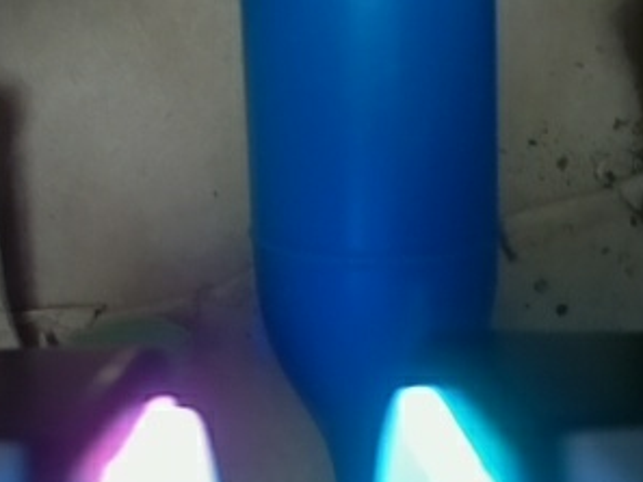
- the depth at pixel x=600, y=63? [centimetres]
= 10.8
- For the log: distance between pixel x=59, y=100 and pixel x=343, y=310? [centimetres]
= 5.6
- Is pixel x=50, y=139 more distant from the camera than 15 cm? Yes or no?
= no
- What distance is pixel x=59, y=100 from the camera at? [centimetres]
= 10.8
- Assess if pixel x=87, y=269 is at a larger distance from the camera than pixel x=343, y=310. Yes or no?
= yes
- quick q: pixel x=600, y=31 under 6 cm from the cam? Yes or no?
= no
